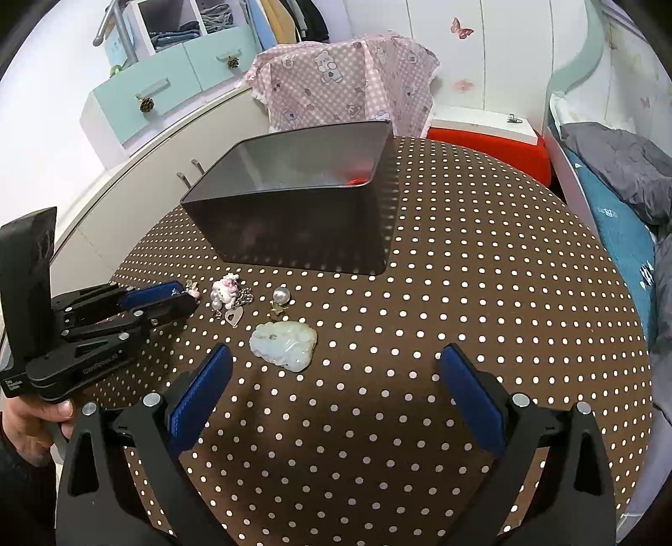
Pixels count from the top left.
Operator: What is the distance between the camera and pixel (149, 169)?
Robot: ~56.7 cm
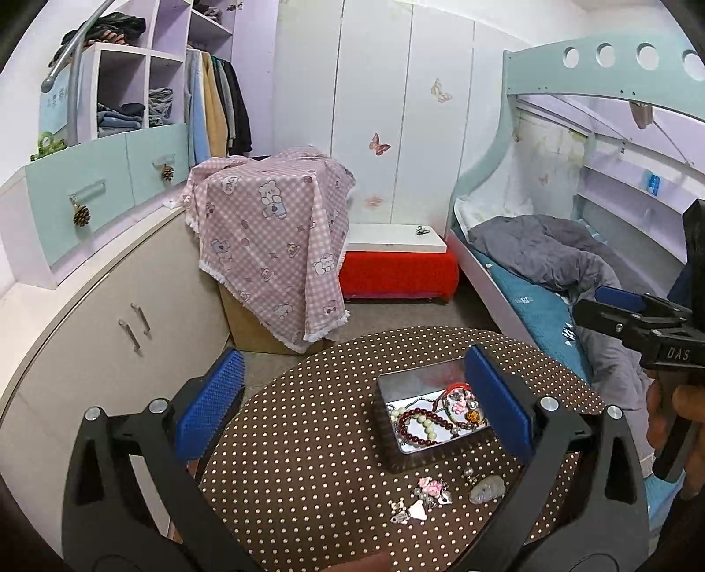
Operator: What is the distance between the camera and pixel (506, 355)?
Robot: ~36.2 cm
